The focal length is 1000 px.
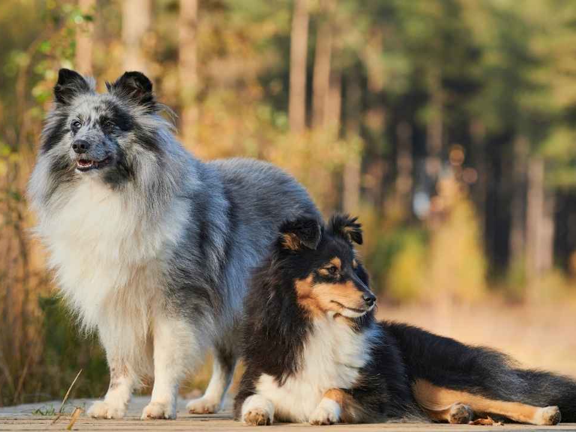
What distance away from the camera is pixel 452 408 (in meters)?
5.50

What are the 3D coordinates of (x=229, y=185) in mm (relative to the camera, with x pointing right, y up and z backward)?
(-391, 202, -6673)

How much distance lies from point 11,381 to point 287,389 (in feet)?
8.34

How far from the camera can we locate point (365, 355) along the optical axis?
5526 millimetres

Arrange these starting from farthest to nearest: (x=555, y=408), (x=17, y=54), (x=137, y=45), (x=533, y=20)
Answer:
1. (x=533, y=20)
2. (x=137, y=45)
3. (x=17, y=54)
4. (x=555, y=408)

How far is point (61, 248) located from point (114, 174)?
22.3 inches

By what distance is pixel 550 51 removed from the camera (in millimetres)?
44891

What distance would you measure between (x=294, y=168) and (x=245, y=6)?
21.0 m

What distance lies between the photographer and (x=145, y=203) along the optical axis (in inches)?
226

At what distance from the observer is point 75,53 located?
9214 mm

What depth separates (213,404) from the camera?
6.54 meters

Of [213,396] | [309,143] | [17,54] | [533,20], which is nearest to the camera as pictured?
[213,396]

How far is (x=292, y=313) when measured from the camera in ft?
18.3

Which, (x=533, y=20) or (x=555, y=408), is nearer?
(x=555, y=408)

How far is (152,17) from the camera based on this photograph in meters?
13.7

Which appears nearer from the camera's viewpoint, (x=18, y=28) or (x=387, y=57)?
(x=18, y=28)

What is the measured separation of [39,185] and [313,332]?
1864mm

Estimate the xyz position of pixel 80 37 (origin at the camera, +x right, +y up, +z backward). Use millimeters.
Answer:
(-3425, 2941, -16446)

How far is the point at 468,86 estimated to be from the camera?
52.8 metres

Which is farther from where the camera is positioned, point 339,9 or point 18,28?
point 339,9

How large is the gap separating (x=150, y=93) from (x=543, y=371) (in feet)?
9.29

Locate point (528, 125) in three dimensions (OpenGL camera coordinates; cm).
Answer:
(1114, 419, -4642)

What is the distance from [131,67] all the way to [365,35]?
97.9 feet
